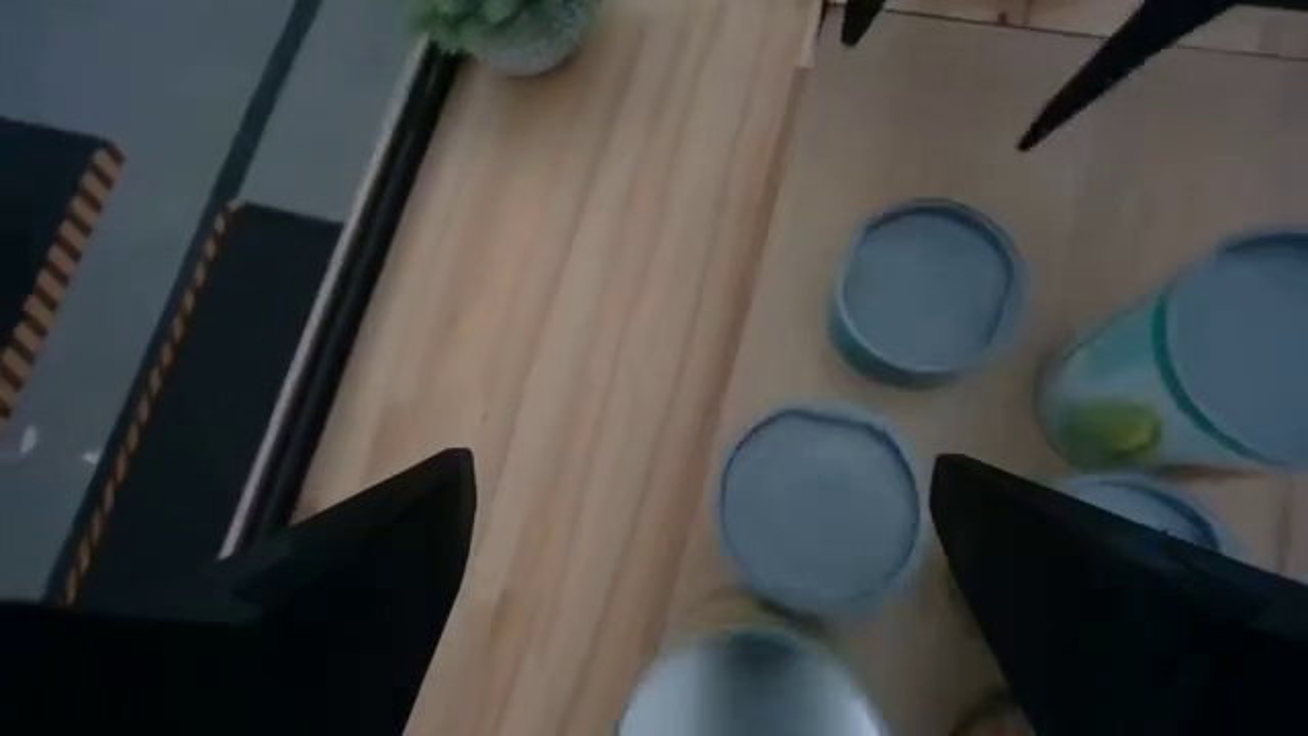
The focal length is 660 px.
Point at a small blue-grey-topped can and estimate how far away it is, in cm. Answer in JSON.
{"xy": [928, 295], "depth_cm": 23.4}
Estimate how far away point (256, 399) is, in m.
1.394
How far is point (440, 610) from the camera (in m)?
0.091
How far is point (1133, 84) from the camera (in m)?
0.269
